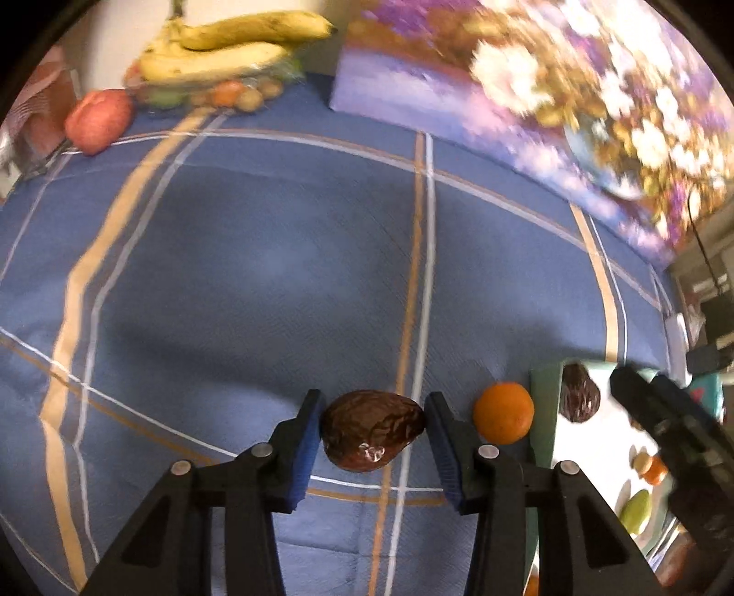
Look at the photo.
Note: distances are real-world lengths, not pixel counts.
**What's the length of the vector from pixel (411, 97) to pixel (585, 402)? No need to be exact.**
Going straight from pixel (411, 97) to pixel (585, 402) covers 0.28 m.

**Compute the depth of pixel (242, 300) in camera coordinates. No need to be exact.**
The camera sees pixel (242, 300) at a depth of 0.14 m.

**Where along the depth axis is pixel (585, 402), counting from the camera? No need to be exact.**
In this image, the depth of pixel (585, 402) is roughly 0.14 m.

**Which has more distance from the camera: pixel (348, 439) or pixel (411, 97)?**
Ranking pixel (411, 97) and pixel (348, 439) by depth, the farther comes out as pixel (411, 97).

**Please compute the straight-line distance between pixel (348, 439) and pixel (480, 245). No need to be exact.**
As the crow flies, pixel (348, 439) to pixel (480, 245) is 0.16 m.

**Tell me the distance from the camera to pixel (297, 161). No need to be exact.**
Looking through the camera, pixel (297, 161) is about 0.18 m away.

